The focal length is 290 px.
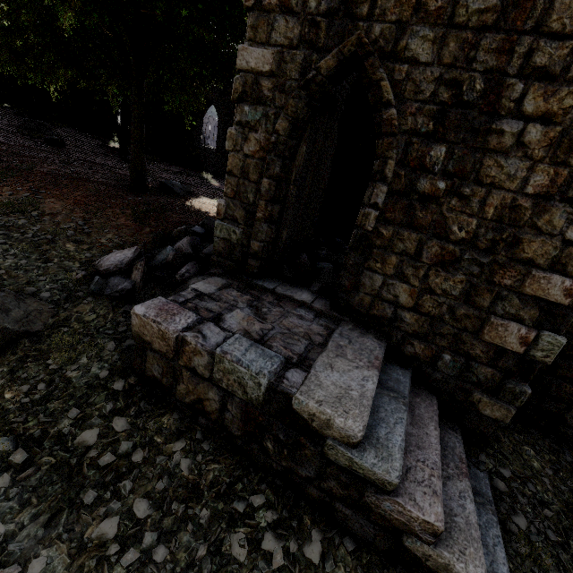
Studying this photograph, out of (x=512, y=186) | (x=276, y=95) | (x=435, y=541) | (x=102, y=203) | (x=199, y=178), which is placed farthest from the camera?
(x=199, y=178)

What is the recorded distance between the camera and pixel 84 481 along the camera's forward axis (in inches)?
133

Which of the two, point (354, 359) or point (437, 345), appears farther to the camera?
point (437, 345)

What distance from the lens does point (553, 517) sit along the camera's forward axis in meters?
4.18

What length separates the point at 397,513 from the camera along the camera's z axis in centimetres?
312

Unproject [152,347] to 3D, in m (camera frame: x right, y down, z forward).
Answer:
(-1.92, 0.88, 4.11)

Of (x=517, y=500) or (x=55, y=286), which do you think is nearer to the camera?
(x=517, y=500)

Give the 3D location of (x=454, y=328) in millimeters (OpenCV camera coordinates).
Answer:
(2680, 665, 4574)

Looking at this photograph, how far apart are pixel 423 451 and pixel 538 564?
1.98m

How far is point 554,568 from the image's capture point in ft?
12.0

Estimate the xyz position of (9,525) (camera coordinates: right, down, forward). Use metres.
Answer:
(-2.85, 2.47, 2.95)

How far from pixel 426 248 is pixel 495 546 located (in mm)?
3921

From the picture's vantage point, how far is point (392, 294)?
4824 mm

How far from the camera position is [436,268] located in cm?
444

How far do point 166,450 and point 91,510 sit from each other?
0.90 metres

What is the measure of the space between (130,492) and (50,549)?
76 cm

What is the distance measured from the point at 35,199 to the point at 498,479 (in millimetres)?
11947

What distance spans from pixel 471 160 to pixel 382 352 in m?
3.00

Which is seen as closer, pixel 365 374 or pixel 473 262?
pixel 365 374

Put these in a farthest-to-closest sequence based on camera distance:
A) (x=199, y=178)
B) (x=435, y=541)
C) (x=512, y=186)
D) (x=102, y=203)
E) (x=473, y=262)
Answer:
(x=199, y=178), (x=102, y=203), (x=473, y=262), (x=512, y=186), (x=435, y=541)

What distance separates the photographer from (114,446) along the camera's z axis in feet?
12.2

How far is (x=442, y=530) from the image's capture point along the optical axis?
298 centimetres

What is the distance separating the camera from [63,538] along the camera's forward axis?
2.95 metres
